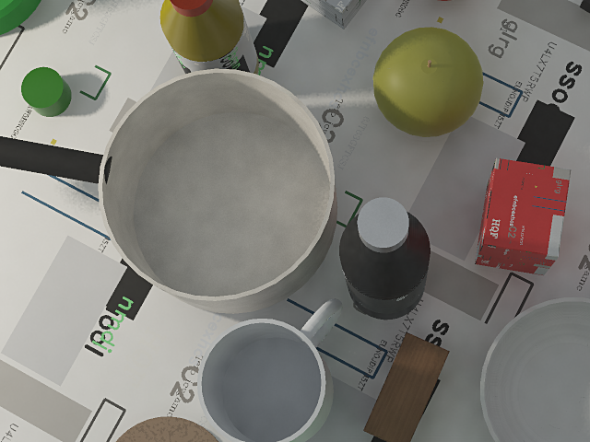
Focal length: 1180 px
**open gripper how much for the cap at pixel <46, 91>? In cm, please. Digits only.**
4.0

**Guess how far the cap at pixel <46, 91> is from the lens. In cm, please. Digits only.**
93.8

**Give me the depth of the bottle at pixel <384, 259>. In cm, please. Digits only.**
71.9

